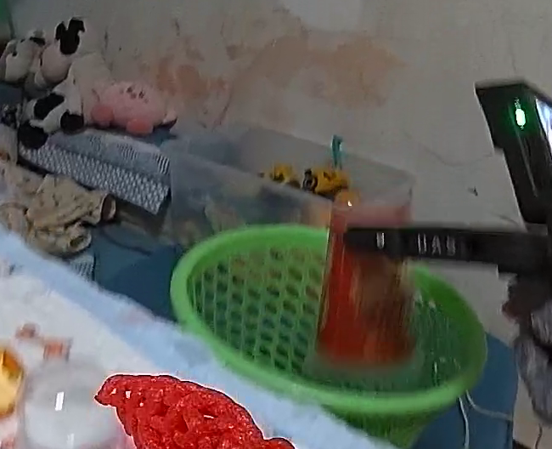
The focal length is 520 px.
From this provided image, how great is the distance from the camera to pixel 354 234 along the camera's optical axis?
12.70 inches

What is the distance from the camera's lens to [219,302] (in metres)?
0.514

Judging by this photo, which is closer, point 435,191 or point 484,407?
point 484,407

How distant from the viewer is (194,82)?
132.9 cm

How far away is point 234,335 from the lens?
552 mm

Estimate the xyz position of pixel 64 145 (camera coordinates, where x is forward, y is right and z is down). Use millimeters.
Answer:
(1325, -553, -234)

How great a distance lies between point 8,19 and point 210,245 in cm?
159.4

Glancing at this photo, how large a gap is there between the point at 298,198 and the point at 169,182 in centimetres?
38.5

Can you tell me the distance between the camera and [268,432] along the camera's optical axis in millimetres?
289

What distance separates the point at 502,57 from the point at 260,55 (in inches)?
21.54

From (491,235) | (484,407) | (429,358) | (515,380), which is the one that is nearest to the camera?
(491,235)

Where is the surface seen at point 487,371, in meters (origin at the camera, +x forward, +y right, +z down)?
(0.910, 0.405, 0.257)

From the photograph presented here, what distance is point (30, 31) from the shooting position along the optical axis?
63.10 inches

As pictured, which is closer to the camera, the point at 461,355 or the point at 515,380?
the point at 461,355

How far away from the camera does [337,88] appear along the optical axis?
1125 mm

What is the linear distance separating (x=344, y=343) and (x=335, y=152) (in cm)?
80.1

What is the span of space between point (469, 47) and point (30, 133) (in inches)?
43.73

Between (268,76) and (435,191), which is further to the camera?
(268,76)

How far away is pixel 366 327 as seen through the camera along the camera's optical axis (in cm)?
33.0

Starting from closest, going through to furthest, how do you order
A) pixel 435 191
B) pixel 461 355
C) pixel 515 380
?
pixel 461 355, pixel 515 380, pixel 435 191

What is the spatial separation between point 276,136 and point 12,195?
0.634 meters

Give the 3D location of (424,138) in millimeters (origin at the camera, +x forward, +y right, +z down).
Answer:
(1050, 303, -188)

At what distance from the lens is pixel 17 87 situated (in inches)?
55.33
